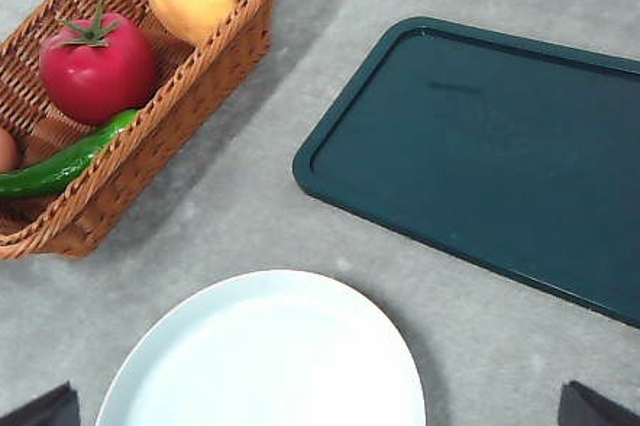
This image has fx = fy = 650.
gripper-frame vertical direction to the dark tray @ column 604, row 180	down
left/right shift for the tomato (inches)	6.0 to the left
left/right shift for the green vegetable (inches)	7.4 to the left
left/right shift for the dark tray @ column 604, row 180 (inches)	6.3 to the right
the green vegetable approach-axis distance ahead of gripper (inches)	13.5
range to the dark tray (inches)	14.5
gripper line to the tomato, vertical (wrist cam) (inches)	1.1 up
